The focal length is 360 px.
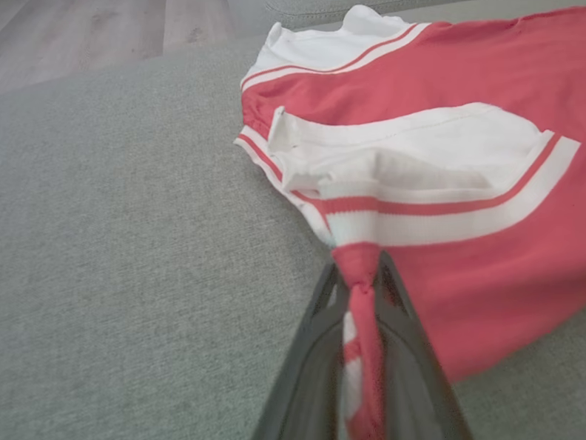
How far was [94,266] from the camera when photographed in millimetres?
180

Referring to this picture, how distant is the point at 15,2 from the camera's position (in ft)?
6.805

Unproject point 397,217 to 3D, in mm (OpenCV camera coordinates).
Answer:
(36, -1, 121)

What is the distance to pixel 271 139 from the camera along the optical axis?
7.24 inches

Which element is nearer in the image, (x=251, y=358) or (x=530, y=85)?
(x=251, y=358)

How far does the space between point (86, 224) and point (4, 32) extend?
2070 millimetres

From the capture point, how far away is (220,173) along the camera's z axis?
0.206 meters

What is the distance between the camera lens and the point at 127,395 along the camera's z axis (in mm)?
138

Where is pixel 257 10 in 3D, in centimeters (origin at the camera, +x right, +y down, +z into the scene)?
(-5.2, -32.3, 58.3)

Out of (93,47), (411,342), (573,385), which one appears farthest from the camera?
(93,47)

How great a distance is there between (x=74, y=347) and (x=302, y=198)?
107 millimetres

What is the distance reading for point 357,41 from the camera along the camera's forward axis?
270mm

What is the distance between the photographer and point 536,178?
14.6 cm

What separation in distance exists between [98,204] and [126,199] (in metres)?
0.015

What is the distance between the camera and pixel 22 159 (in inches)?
10.21

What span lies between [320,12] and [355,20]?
0.246 m

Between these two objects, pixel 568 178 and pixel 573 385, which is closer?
pixel 573 385

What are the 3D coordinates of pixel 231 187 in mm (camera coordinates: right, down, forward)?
(-31, -17, 197)

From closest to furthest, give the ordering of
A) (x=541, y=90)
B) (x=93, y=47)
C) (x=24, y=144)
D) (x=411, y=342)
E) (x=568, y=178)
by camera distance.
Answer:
1. (x=411, y=342)
2. (x=568, y=178)
3. (x=541, y=90)
4. (x=24, y=144)
5. (x=93, y=47)

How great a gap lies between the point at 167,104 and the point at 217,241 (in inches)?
5.57

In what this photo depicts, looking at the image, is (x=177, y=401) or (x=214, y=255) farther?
(x=214, y=255)

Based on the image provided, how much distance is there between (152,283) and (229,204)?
1.98 inches

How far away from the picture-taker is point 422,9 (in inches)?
13.81
